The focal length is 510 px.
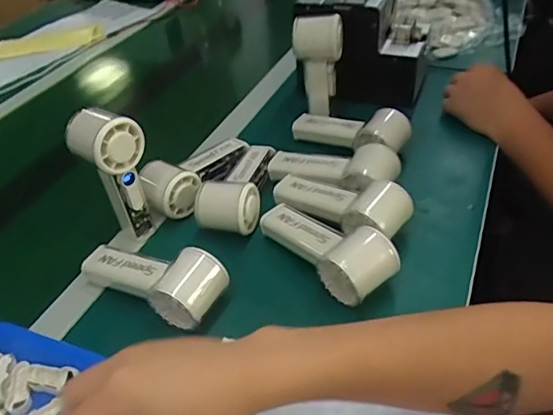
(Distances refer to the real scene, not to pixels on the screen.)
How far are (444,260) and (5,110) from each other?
762 millimetres

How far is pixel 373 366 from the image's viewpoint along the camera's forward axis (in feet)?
1.030

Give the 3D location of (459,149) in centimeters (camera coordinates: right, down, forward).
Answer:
(24.6, -7.8, 68.2)

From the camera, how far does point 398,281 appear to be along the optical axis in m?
0.503

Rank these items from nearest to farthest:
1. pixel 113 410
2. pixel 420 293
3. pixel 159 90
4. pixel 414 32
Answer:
pixel 113 410 → pixel 420 293 → pixel 414 32 → pixel 159 90

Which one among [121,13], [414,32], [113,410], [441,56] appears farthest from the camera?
[121,13]

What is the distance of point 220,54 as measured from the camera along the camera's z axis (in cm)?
163.4

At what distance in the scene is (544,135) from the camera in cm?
57.3

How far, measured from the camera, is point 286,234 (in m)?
0.530

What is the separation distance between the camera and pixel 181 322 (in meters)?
0.466

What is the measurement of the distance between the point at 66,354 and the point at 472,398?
33.0cm

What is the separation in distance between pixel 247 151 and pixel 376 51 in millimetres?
258

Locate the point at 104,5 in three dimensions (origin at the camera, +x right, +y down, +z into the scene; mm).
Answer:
(-431, -506, 1273)

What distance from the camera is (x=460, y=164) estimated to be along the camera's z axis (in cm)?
65.2

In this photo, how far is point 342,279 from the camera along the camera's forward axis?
45.4cm

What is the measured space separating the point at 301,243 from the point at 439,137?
30.7cm

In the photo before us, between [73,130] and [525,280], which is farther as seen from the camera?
[525,280]

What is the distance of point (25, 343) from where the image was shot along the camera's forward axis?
462mm

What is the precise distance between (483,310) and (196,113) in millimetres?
1420

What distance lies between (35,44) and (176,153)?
66.1cm

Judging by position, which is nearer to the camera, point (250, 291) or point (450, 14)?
point (250, 291)

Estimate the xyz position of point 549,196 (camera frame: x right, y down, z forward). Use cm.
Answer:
(31.1, -1.3, 58.0)
